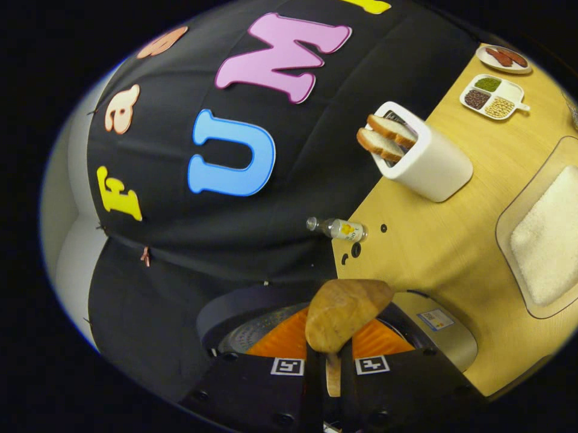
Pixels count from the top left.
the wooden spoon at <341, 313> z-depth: 83 mm
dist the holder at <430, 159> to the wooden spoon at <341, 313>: 276 mm
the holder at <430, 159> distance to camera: 220 mm
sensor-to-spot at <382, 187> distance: 531 mm
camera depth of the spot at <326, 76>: 392 mm
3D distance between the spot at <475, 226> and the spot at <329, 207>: 508 mm
